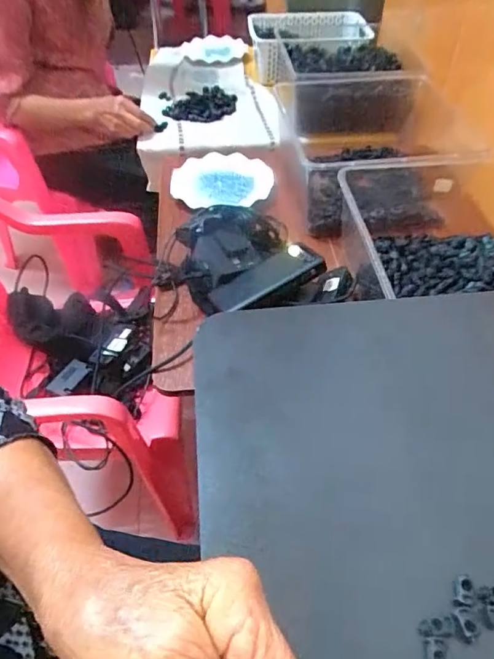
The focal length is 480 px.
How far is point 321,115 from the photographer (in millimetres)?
1160

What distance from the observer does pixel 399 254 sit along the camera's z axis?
719 millimetres

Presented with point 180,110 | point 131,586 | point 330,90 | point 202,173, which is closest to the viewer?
point 131,586

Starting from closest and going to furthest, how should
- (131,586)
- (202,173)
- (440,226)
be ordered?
(131,586) → (440,226) → (202,173)

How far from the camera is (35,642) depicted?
302 millimetres

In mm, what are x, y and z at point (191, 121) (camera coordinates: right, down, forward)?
(-140, -523, 1210)

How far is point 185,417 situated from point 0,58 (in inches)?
35.07

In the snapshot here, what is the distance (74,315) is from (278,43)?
89.1 centimetres

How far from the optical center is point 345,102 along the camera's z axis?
1075 mm

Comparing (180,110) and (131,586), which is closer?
(131,586)

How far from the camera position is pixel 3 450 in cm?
27.8

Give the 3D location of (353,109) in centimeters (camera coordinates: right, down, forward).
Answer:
(23.8, -49.3, 107.5)

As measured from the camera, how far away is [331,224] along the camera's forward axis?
81.3 centimetres

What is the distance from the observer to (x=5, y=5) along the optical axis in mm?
997

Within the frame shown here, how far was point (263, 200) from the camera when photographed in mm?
863

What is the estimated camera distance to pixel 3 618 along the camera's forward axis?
0.298 meters

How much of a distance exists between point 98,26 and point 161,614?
4.781 ft

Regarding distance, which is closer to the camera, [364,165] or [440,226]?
[364,165]

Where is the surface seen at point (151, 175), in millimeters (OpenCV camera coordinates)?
(-224, -360, 1126)

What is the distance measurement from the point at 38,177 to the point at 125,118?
32.1 cm

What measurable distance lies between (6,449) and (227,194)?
0.703 metres

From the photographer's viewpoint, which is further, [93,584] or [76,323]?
[76,323]

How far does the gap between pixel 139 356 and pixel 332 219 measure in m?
0.425
